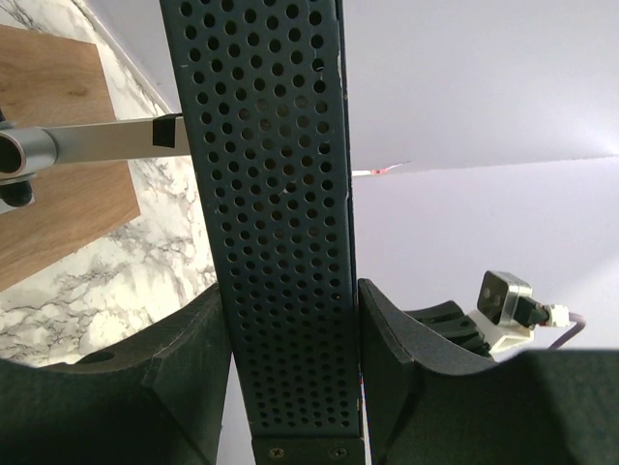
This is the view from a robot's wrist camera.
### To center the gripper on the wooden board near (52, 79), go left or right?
Left.

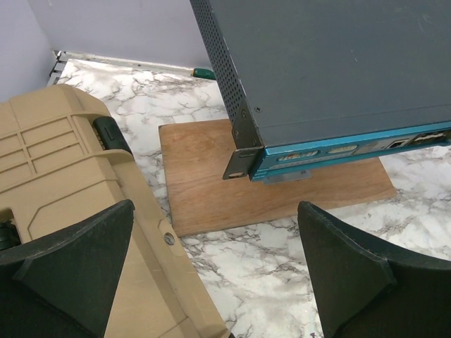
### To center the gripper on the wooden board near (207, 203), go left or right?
Left.

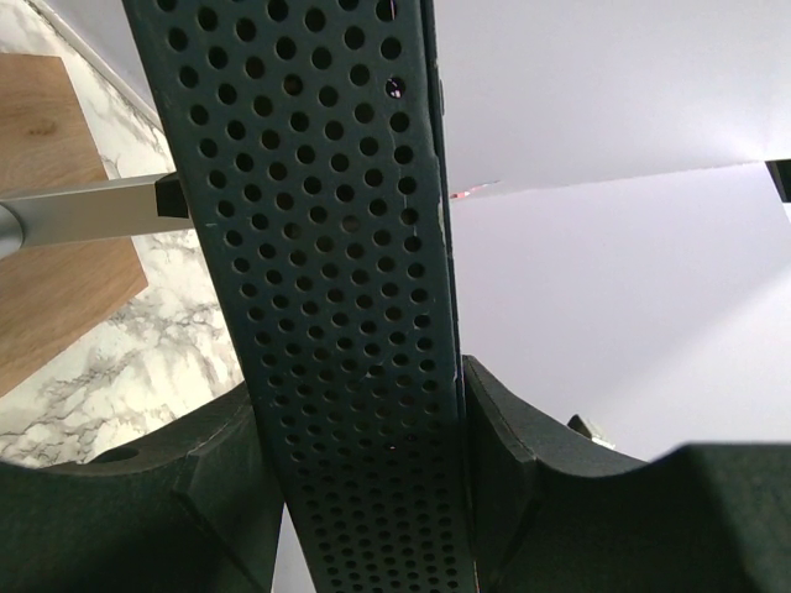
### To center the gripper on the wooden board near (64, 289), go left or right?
Left.

